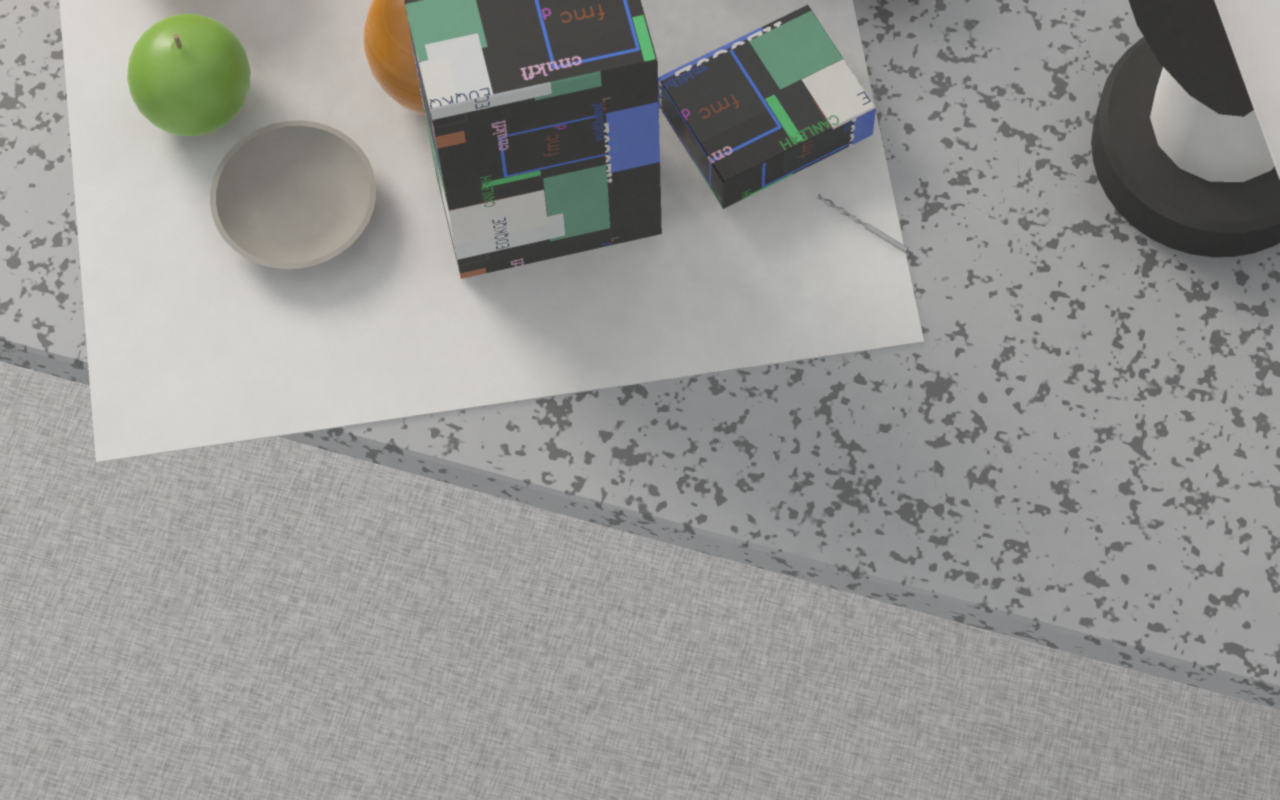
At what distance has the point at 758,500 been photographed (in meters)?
1.323

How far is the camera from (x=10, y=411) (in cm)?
227.2

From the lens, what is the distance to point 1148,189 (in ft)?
4.413

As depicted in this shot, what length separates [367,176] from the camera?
1.376 m

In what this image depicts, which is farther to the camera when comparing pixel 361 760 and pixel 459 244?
pixel 361 760

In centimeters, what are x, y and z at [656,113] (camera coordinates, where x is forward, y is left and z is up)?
(126.4, -0.7, 13.0)

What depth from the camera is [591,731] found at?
215.8cm

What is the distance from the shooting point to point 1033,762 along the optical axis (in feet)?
7.028

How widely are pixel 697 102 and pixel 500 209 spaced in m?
0.125

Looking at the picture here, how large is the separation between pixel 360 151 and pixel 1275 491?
1.552 feet

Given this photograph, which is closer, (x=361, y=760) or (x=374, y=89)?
(x=374, y=89)

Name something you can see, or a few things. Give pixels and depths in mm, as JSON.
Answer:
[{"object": "box", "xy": [539, 125], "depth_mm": 1248}]

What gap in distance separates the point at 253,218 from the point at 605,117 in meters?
0.219

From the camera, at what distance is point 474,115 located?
122.6 centimetres

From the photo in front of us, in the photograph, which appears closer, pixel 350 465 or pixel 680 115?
pixel 680 115

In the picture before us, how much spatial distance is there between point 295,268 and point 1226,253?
0.453 metres

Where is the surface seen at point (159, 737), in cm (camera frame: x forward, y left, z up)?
(216.2, 37.2, -26.1)

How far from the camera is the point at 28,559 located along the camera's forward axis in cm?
222.2
